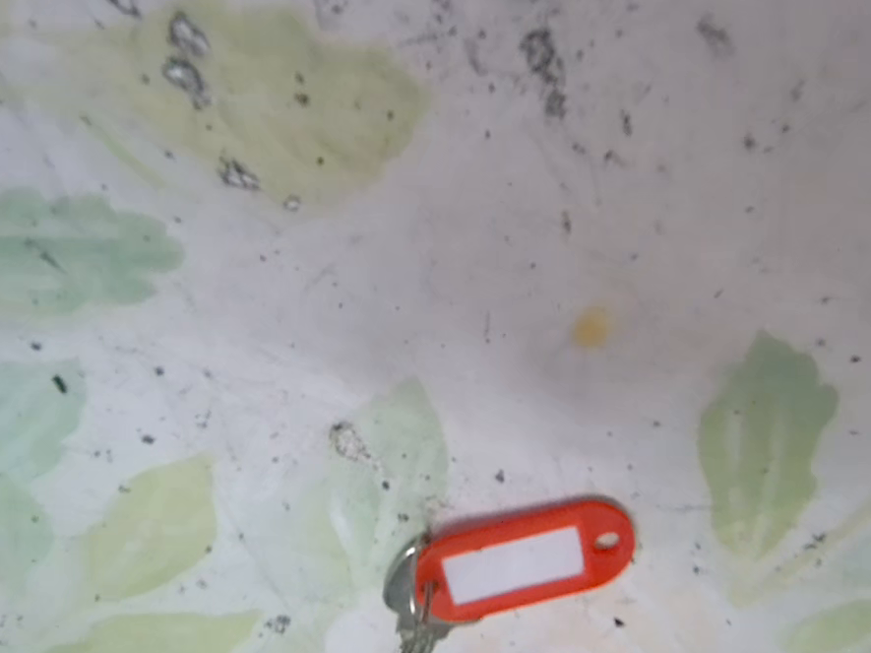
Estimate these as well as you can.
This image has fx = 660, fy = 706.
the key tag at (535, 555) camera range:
5.6 in
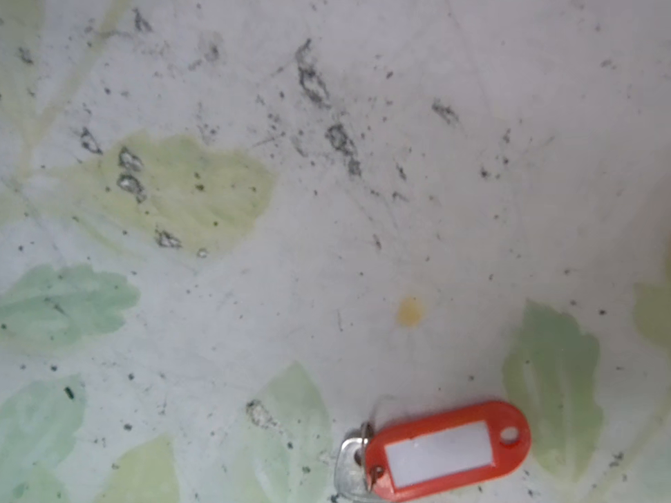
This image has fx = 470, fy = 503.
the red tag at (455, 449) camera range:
5.3 in
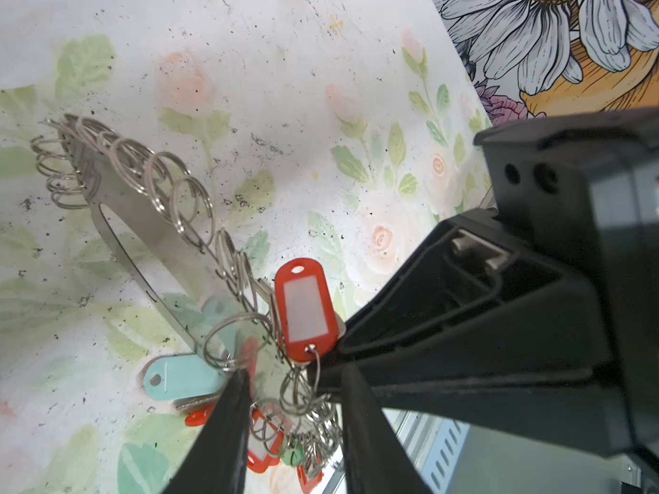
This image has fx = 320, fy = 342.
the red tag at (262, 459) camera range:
8.3 in
